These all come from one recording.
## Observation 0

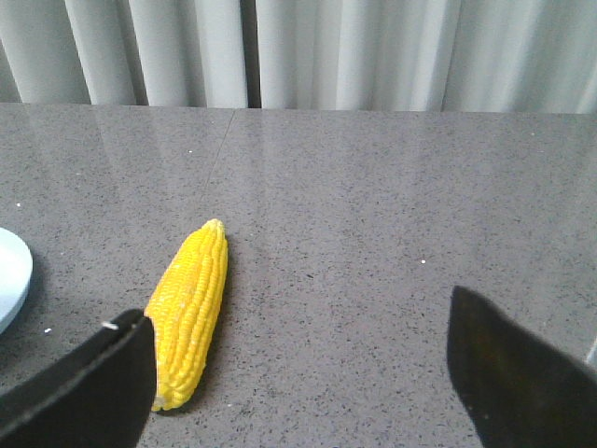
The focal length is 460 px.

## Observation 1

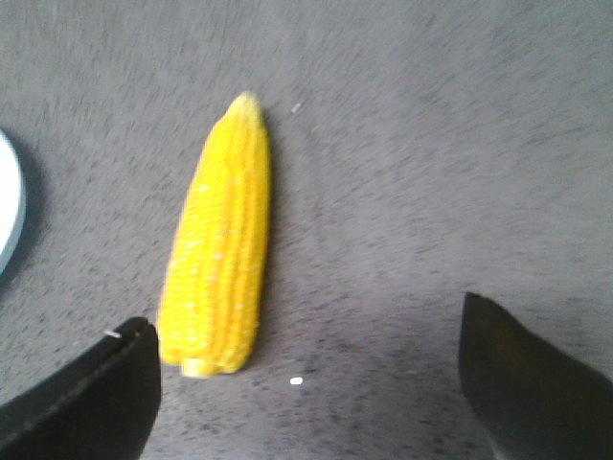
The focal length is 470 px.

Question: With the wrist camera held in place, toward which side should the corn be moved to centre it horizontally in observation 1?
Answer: Right.

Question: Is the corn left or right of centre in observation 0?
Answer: Left.

